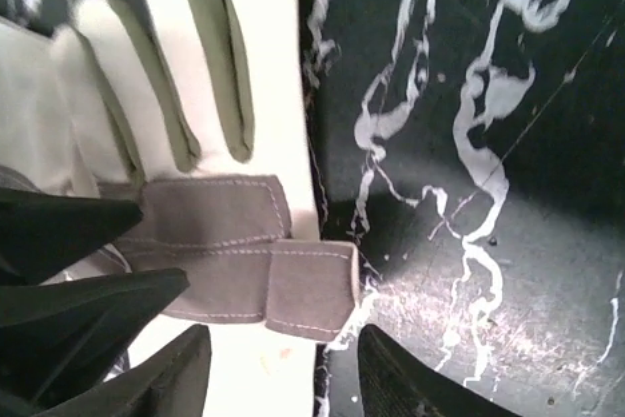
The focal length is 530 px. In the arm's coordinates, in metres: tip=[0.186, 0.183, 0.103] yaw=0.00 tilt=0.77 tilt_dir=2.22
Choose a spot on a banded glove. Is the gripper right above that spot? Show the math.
Banded glove: pixel (190, 114)
Going straight down, the gripper lands at: (394, 263)
Gap right in the picture ≈ -0.098 m
Gap up in the picture ≈ 0.060 m
Picture right, in the arm's axes = (cos(yaw), sin(yaw)) = (cos(0.00), sin(0.00)) = (1.000, 0.000)
Picture up, in the arm's axes = (-sin(yaw), cos(yaw)) = (0.000, 1.000)
Move = gap right · picture right + gap up · picture up = -0.098 · (1.000, 0.000) + 0.060 · (0.000, 1.000) = (-0.098, 0.060) m
Target = tip + move = (0.186, 0.183) + (-0.098, 0.060) = (0.088, 0.243) m
Distance to move = √((-0.098)² + 0.060²) = 0.115 m
Lined up (within 0.02 m)? 0.115 ≥ 0.02, so no
